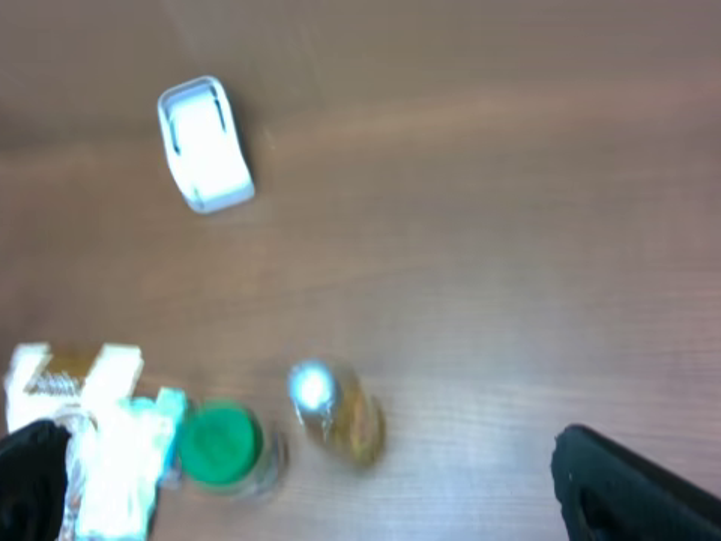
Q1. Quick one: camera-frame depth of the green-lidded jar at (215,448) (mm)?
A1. 381 mm

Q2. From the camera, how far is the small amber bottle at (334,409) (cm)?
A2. 31.7 cm

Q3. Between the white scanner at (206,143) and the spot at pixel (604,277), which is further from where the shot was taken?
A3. the white scanner at (206,143)

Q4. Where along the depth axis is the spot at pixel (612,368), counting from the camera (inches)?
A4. 17.1 in

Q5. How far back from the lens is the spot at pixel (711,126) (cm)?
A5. 53.2 cm

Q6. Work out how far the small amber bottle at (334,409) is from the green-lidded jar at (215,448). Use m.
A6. 0.128 m

